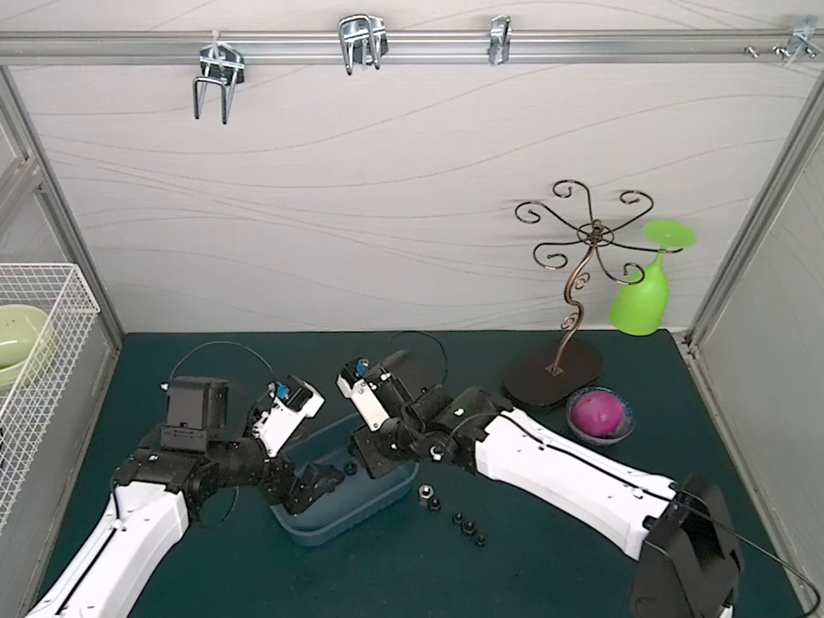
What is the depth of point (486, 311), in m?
1.204
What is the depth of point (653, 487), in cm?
52.2
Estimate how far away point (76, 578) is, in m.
0.473
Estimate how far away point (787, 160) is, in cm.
95.5
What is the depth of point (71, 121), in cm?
92.6
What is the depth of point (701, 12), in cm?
82.6
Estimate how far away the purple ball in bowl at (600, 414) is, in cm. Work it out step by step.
Endpoints: (575, 390), (624, 439)
Actual span ≈ 11.8 cm
Apparent span = √((624 − 575)² + (439 − 390)²) = 69 px
Focal length ≈ 610 px
Depth = focal length × actual span ÷ apparent span = 610 × 11.8 ÷ 69 = 104.3 cm
